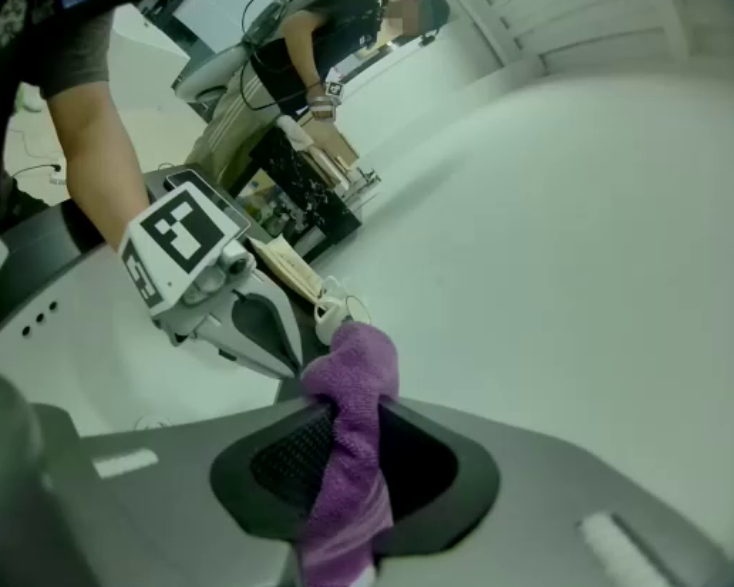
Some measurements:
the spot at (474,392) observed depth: 220 mm.
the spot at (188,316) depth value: 147 mm.
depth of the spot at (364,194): 1274 mm.
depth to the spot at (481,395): 213 mm.
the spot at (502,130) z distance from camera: 677 mm.
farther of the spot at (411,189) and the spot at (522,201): The spot at (411,189).
